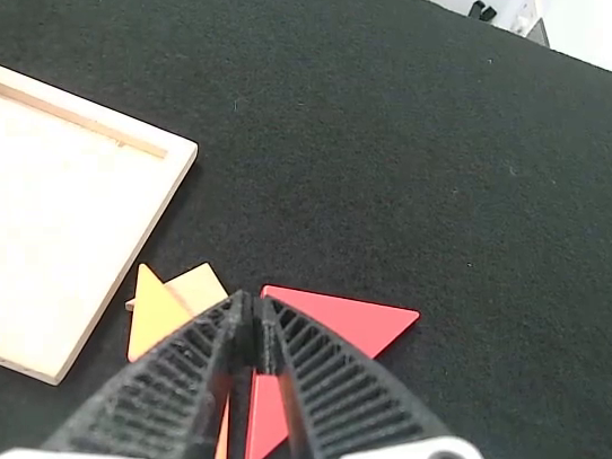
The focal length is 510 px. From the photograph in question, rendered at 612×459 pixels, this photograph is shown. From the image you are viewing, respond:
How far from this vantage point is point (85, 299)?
18.1 centimetres

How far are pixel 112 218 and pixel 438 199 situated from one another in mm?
154

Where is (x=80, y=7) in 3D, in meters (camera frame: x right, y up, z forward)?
(-0.120, 0.118, 0.267)

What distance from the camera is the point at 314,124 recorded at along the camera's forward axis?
263 millimetres

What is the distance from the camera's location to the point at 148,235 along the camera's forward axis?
20.6 cm

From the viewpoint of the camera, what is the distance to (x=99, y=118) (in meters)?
0.222

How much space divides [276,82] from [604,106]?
220 mm

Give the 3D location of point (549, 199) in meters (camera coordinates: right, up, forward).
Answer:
(0.129, 0.016, 0.278)

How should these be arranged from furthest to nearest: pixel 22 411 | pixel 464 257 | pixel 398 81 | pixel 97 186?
1. pixel 398 81
2. pixel 464 257
3. pixel 97 186
4. pixel 22 411

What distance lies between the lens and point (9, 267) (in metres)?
0.183

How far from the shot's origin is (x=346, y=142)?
0.860 ft

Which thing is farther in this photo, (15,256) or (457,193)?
(457,193)

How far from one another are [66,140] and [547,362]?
22.6 centimetres

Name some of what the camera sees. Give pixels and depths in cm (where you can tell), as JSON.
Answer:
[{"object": "tray", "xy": [3, 340], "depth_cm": 16.8}, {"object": "red triangle", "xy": [335, 323]}]

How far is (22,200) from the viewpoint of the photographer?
0.198 metres

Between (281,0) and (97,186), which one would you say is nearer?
(97,186)

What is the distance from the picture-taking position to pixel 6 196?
19.7cm

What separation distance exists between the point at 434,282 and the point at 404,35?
6.97 inches
